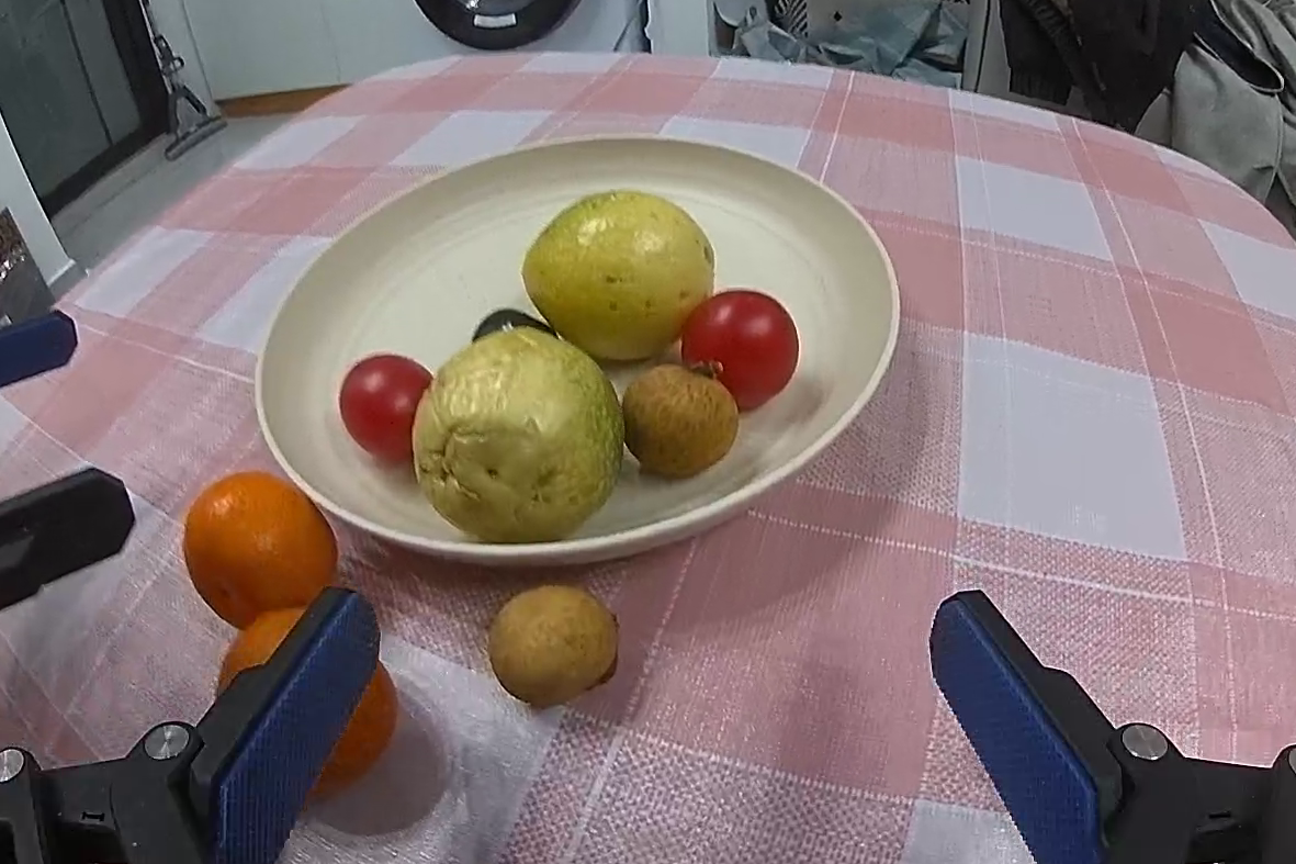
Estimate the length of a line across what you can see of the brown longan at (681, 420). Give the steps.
True size ≈ 2.6 cm
Opposite edges: (676, 365), (687, 478)
Size in the image = √((687 − 676)² + (478 − 365)²) = 114 px
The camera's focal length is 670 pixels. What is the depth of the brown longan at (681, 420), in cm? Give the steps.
Depth = focal length × true size / size in the image = 670 × 2.6 / 114 = 15.3 cm
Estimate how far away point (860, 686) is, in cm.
12.8
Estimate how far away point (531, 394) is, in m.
0.128
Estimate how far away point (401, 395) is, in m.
0.160
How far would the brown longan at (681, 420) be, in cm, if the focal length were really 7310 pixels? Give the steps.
Depth = focal length × true size / size in the image = 7310 × 2.6 / 114 = 166.7 cm
